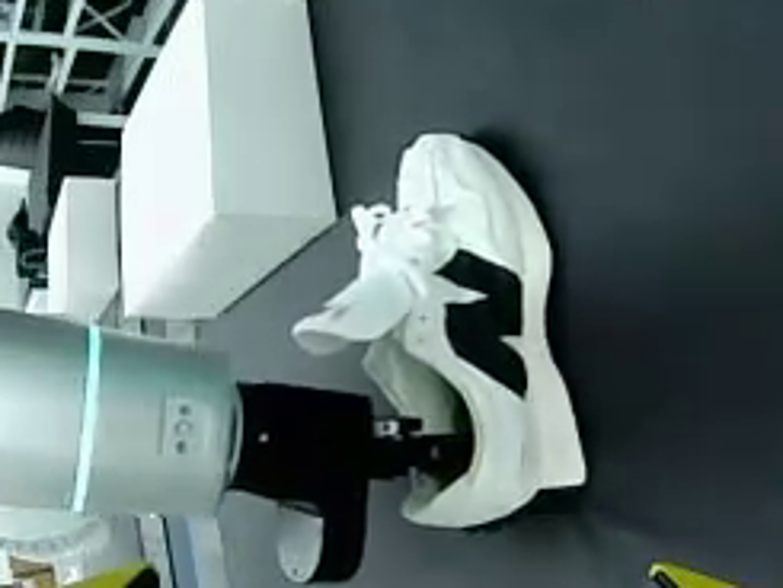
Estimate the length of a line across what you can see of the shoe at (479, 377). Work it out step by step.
Physical size ≈ 23.0 cm
Edge pixels: (375, 208), (548, 488)
Apparent size = √((548 - 375)² + (488 - 208)²) = 329 px
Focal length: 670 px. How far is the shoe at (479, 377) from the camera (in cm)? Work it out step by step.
Distance from the camera = focal length × physical size / apparent size = 670 × 23.0 / 329 = 46.8 cm
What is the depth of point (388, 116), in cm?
62.4
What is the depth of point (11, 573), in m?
3.658
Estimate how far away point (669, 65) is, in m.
0.379
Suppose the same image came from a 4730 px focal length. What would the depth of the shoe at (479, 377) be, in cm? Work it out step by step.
Distance from the camera = focal length × physical size / apparent size = 4730 × 23.0 / 329 = 330.7 cm
